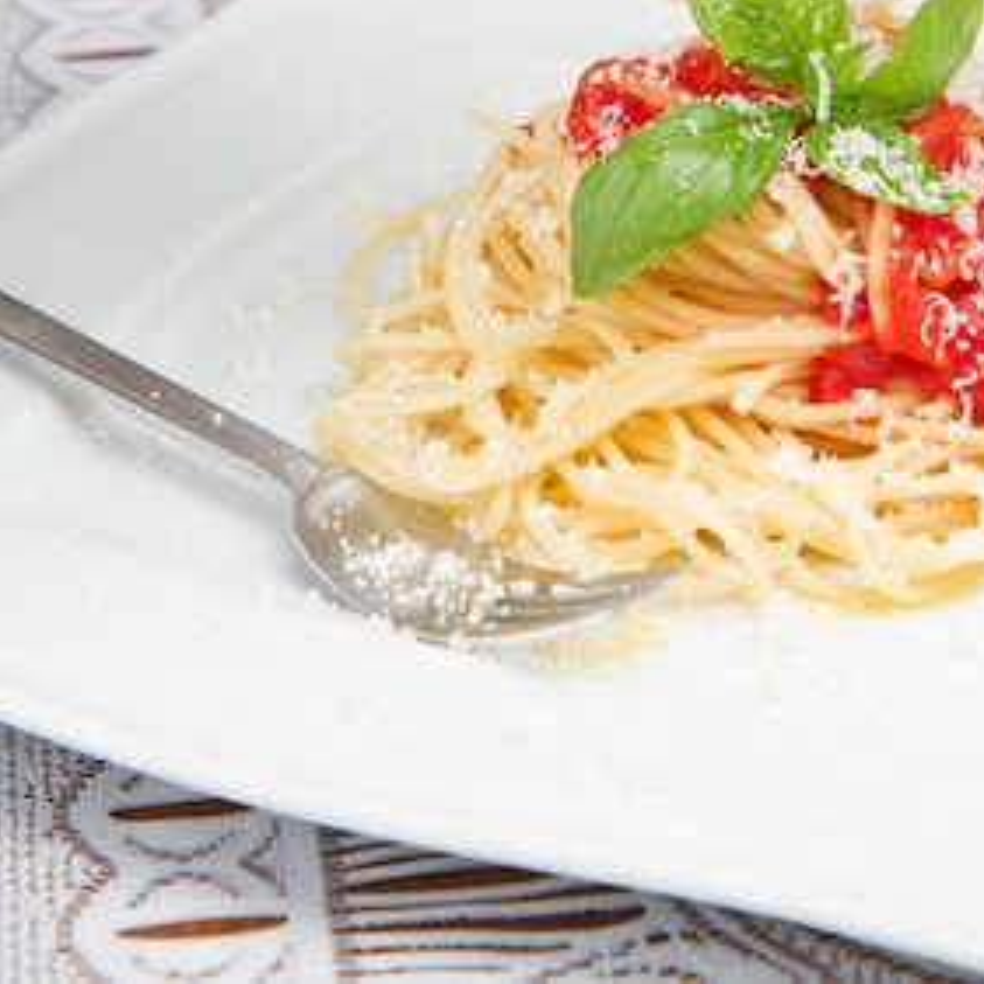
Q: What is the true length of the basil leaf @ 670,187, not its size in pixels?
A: Approximately 0.045 meters
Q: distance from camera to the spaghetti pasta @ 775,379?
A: Approximately 0.807 meters
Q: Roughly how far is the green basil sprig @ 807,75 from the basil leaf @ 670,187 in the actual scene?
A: Approximately 0.039 meters
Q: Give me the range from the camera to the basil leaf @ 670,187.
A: Approximately 0.779 meters
